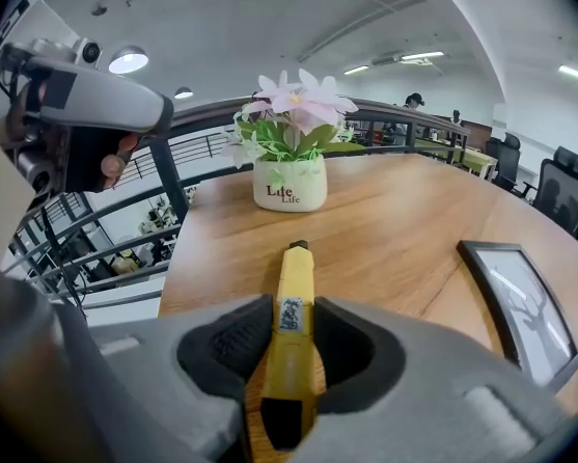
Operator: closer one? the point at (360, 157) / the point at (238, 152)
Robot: point at (238, 152)
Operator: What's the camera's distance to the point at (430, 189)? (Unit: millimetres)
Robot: 293
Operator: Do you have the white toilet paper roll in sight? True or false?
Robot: false
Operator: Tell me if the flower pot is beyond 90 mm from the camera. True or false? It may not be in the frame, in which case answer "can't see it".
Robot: true
